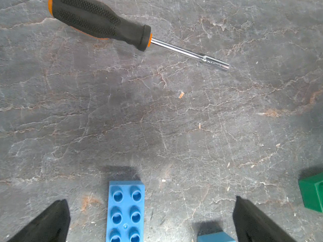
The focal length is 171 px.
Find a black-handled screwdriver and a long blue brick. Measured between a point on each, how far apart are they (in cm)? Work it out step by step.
Black-handled screwdriver: at (99, 17), depth: about 15.4 cm
Long blue brick: at (124, 226), depth: about 14.4 cm
Offset in the image plane: about 17.2 cm
Depth offset = 15.4 - 14.4 = 1.0 cm
Total distance = sqrt(offset in the image plane^2 + depth offset^2) = sqrt(17.2^2 + 1.0^2) = 17.2 cm
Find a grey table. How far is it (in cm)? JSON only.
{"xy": [7, 100], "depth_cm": 15.5}
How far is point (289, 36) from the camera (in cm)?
25.0
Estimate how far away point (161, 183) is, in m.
0.18
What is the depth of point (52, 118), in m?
0.16
